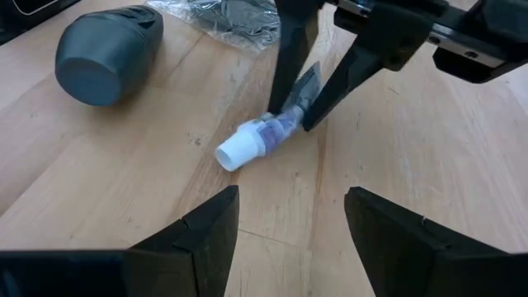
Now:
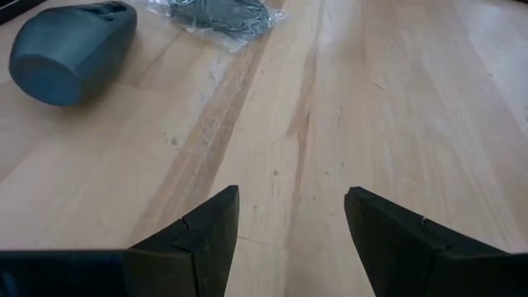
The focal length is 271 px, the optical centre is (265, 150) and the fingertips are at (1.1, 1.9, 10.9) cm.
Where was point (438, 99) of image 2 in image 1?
[454, 105]
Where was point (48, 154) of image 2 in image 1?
[83, 153]
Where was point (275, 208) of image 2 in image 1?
[296, 209]
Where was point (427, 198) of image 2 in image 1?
[446, 204]
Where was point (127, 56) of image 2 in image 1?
[156, 59]
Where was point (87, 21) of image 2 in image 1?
[125, 26]
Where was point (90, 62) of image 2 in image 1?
[130, 65]
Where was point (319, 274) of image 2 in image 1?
[342, 275]
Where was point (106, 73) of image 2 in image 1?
[141, 76]
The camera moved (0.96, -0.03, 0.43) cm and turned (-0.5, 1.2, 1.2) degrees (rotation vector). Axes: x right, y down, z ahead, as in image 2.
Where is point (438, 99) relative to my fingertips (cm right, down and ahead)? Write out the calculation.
Match in image 1: (454, 105)
Lens distortion: small
Without the rotation = (454, 105) rotated by (0.5, -1.2, -1.2) degrees = (445, 99)
Disparity in x = 445 - 438 = 7 px, too small to triangulate
Estimated depth: about 23.4 cm
Right of the camera: about 15.1 cm
Down from the camera: about -4.5 cm
From the fingertips = (right, down, depth) - fingertips = (15.1, -4.5, 23.4) - (1.1, 1.9, 10.9) = (14.0, -6.4, 12.5) cm
Between the fingers? no
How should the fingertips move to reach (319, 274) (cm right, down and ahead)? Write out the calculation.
Match in image 1: (342, 275)
Lens distortion: small
Without the rotation = (342, 275) rotated by (0.5, -1.2, -1.2) degrees = (338, 270)
Disparity in x = 338 - 319 = 19 px
Pixels from centre = 338 - 265 = 73 px
Depth = (focal length * move right - pixels from centre * move ahead) / disparity = (271 * 0.96 - 73 * 0.43) / 19 = (260.16 - 31.39) / 19 = 228.77 / 19 = 12.0 cm
Right of the camera = (x - centre x) * depth / focal length = (319 - 265) * 12.0 / 271 = 2.4 cm
Down from the camera = (y - centre y) * depth / focal length = (274 - 150) * 12.0 / 271 = 5.5 cm
From the fingertips = (right, down, depth) - fingertips = (2.4, 5.5, 12.0) - (1.1, 1.9, 10.9) = (1.3, 3.6, 1.1) cm
Between the fingers? no
